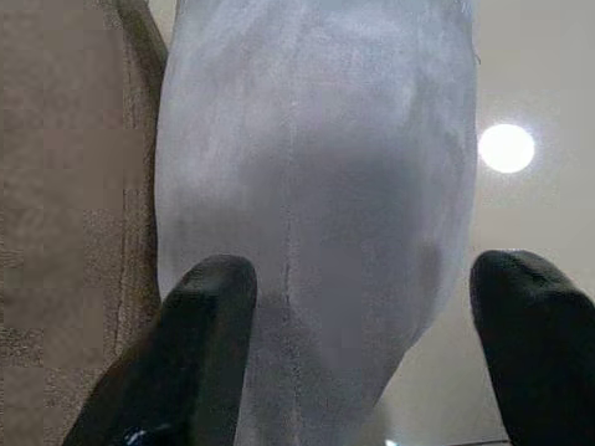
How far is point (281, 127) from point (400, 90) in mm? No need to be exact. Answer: 33
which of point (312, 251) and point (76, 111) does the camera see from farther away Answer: point (76, 111)
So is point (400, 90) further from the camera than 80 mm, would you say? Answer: yes
